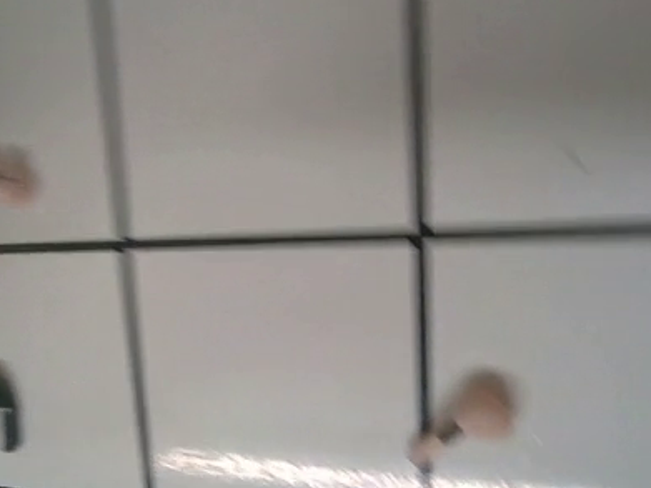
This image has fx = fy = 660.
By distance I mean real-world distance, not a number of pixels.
- Euclidean the spot at pixel (621, 127)–the spot at pixel (57, 443): 216 mm
- farther item, the spot at pixel (621, 127) vs the spot at pixel (57, 443): the spot at pixel (57, 443)
- camera-to-spot at pixel (132, 327) distance: 224 mm
- dist the spot at pixel (243, 104) to the spot at pixel (342, 195): 42 mm
- 3D dist the spot at pixel (132, 327) to the spot at pixel (362, 10): 126 mm
